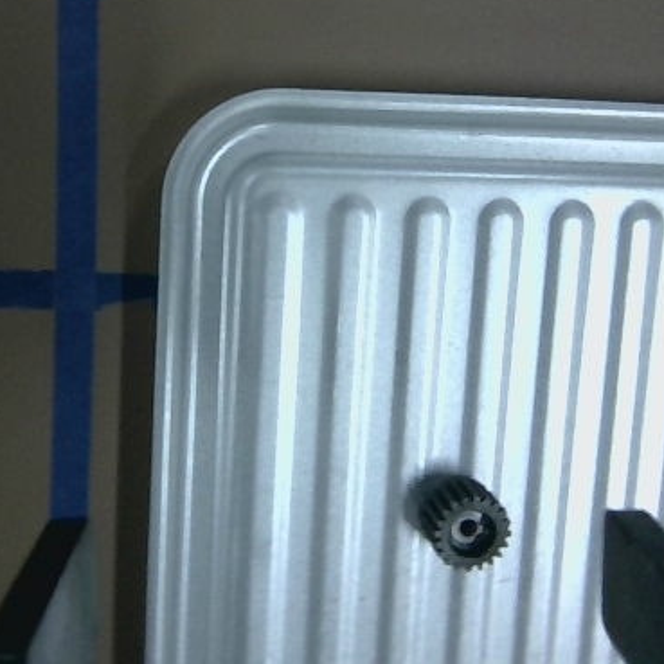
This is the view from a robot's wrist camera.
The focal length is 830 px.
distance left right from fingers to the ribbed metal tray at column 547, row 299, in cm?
Right 6.0 cm

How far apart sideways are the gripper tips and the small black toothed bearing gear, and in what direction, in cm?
Right 3.6 cm

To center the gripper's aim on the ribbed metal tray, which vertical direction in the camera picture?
Up

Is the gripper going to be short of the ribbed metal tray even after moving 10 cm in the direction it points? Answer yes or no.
No

